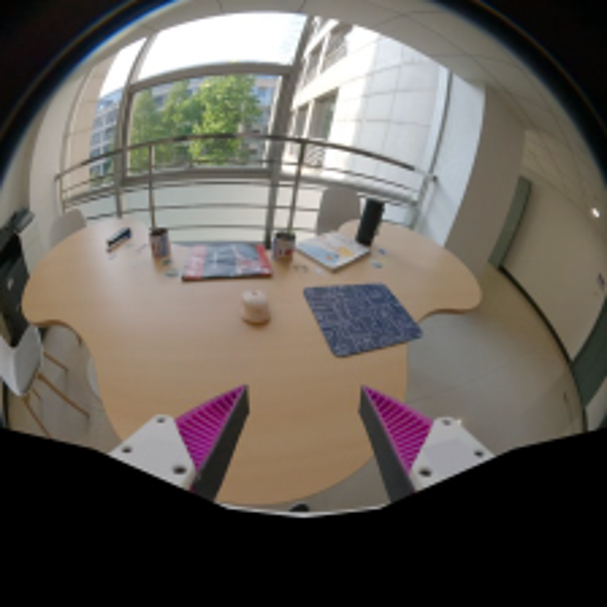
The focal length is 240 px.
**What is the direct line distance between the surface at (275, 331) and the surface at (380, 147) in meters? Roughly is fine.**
2.6

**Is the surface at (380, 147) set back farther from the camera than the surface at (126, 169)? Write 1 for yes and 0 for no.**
1

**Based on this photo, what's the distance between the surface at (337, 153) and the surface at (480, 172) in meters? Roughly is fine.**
1.4

